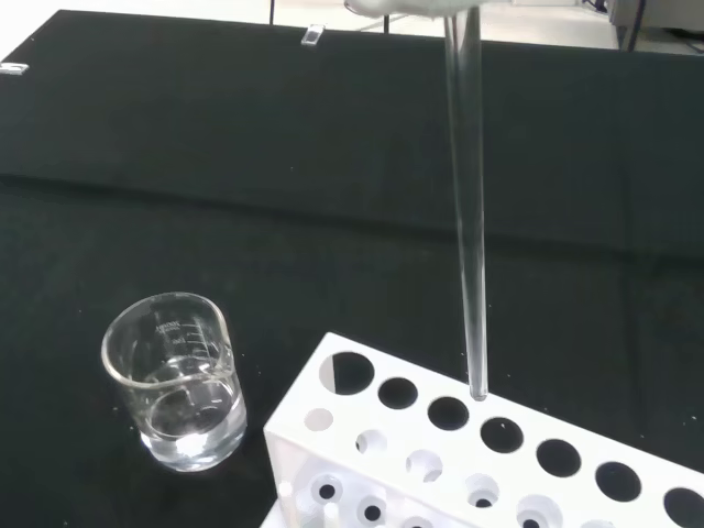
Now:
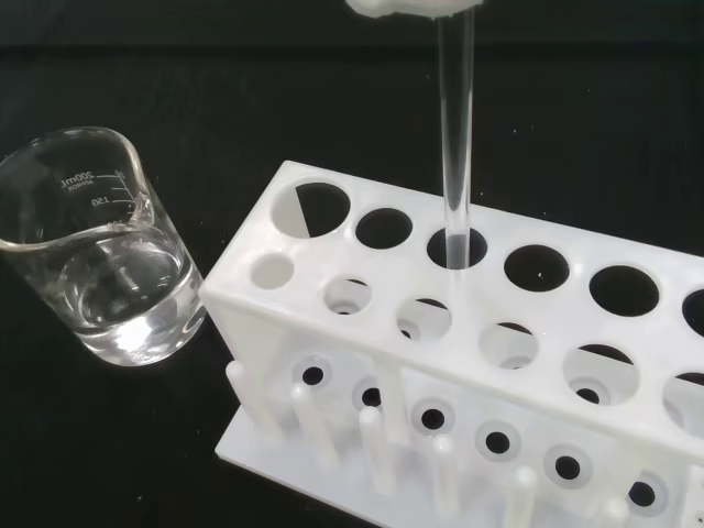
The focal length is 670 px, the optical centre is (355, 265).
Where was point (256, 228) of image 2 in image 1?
[306, 383]
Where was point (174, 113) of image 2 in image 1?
[224, 259]
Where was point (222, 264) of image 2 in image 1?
[280, 408]
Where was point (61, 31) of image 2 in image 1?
[132, 176]
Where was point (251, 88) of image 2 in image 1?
[287, 245]
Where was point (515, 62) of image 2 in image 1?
[494, 247]
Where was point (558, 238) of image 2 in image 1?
[517, 414]
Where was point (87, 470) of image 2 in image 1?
out of view
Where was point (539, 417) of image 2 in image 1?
out of view
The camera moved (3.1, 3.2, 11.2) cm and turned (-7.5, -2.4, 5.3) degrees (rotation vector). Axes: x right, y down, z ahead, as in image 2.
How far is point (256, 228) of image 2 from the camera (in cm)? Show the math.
Match in image 1: (306, 383)
Lens distortion: small
With the camera's turn undone = (306, 383) rotated by (7.5, 2.4, -5.3) degrees = (342, 297)
Shift in x = 342 - 256 = 86 px
Pixels from centre = 342 - 355 = -13 px
Depth = (focal length · move right - pixels from centre · move ahead) / shift = (670 · 3.1 - (-13) · 11.2) / 86 = (2077 - (-145.6)) / 86 = 2222.6 / 86 = 25.8 cm
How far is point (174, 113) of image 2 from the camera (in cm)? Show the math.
Match in image 1: (224, 259)
Lens distortion: small
With the camera's turn undone = (224, 259) rotated by (7.5, 2.4, -5.3) degrees = (248, 182)
Shift in x = 248 - 174 = 74 px
Pixels from centre = 248 - 355 = -107 px
Depth = (focal length · move right - pixels from centre · move ahead) / shift = (670 · 3.1 - (-107) · 11.2) / 74 = (2077 - (-1198.4)) / 74 = 3275.4 / 74 = 44.3 cm
